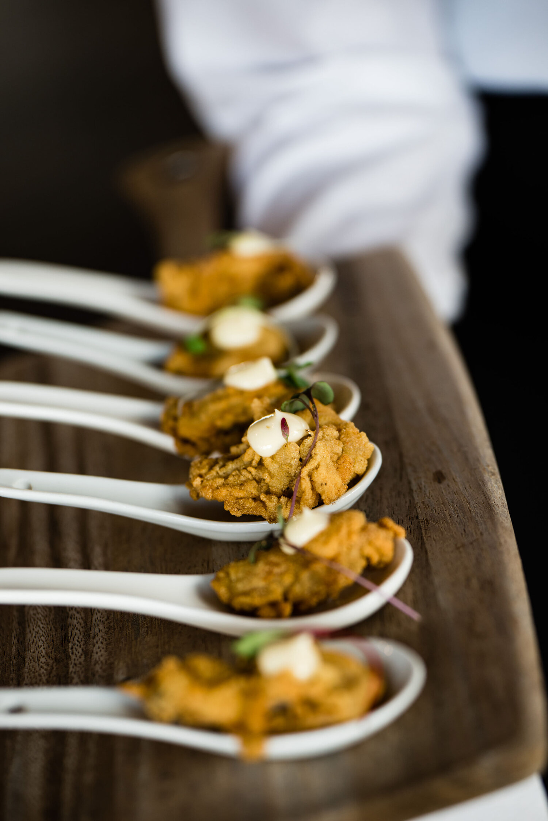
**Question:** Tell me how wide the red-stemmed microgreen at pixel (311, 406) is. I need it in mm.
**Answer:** Approx. 13 mm

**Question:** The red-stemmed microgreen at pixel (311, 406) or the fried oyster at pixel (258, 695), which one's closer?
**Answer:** The fried oyster

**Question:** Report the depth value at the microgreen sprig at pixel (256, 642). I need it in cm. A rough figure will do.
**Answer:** Approx. 25 cm

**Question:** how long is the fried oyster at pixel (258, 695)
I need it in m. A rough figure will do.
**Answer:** Approx. 0.06 m

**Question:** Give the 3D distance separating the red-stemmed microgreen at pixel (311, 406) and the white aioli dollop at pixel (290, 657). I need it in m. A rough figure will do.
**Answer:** Approx. 0.09 m

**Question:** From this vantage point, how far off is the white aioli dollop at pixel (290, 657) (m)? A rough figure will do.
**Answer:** Approx. 0.24 m

